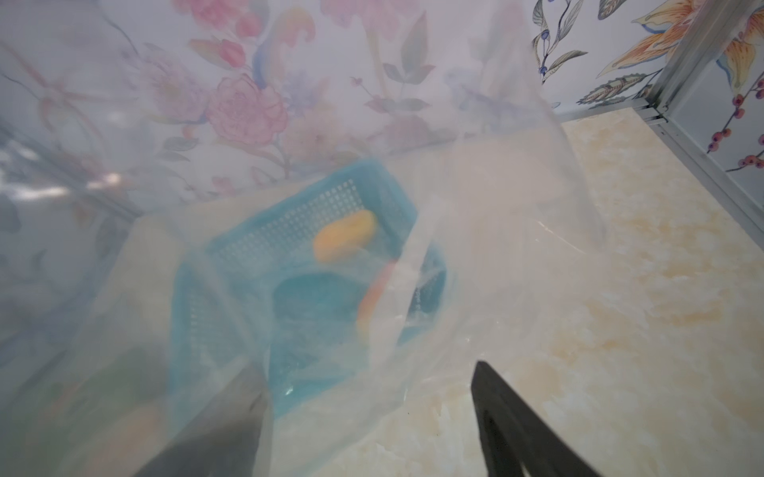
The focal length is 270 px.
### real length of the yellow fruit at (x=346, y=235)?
roughly 0.117m

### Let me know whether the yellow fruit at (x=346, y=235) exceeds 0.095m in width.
no

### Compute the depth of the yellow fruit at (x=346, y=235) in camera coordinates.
roughly 0.452m

